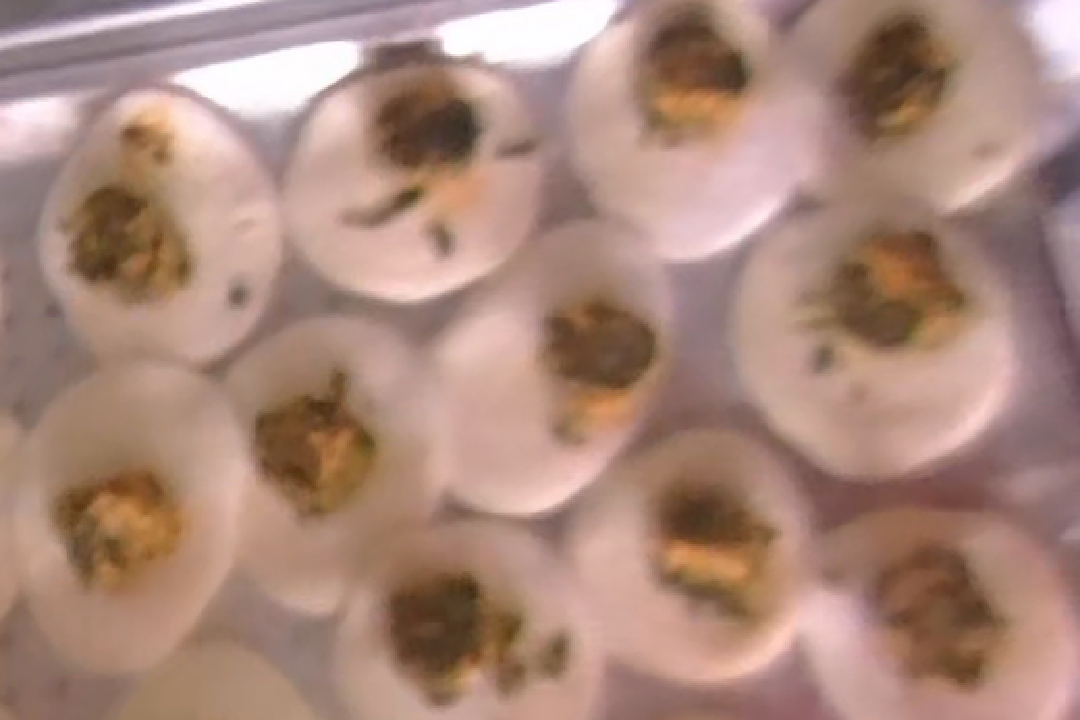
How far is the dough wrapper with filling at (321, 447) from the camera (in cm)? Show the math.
Edges: (328, 314), (328, 614)
True size ≈ 10.4 cm
Apparent size = 614 - 314 = 300 px
Focal length ≈ 1290 px
Depth = focal length · true size / apparent size = 1290 · 10.4 / 300 = 44.7 cm
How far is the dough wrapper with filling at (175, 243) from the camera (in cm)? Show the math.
Edges: (159, 85), (159, 358)
True size ≈ 9.8 cm
Apparent size = 358 - 85 = 273 px
Depth = focal length · true size / apparent size = 1290 · 9.8 / 273 = 46.3 cm
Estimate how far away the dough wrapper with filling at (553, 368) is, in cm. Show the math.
Edges: (549, 230), (547, 512)
True size ≈ 9.9 cm
Apparent size = √((549 - 547)² + (512 - 230)²) = 282 px
Depth = focal length · true size / apparent size = 1290 · 9.9 / 282 = 45.3 cm
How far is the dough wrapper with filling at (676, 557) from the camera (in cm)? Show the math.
Edges: (692, 429), (692, 684)
True size ≈ 8.7 cm
Apparent size = 684 - 429 = 255 px
Depth = focal length · true size / apparent size = 1290 · 8.7 / 255 = 44.0 cm
